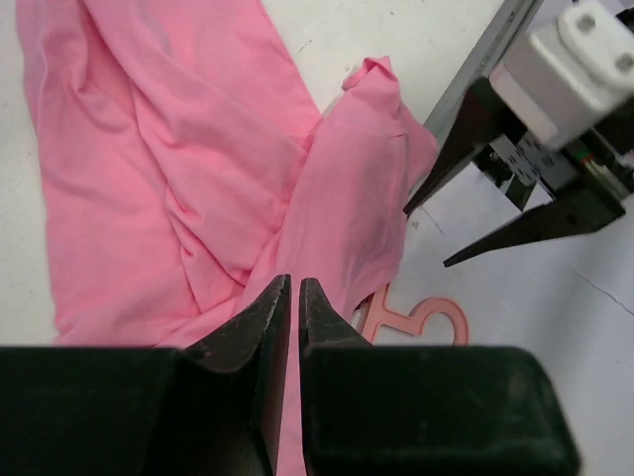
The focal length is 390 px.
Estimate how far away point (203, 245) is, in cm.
33.8
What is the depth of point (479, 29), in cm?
49.3
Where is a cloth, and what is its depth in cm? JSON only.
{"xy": [199, 180], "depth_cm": 35.4}
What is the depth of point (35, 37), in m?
0.323
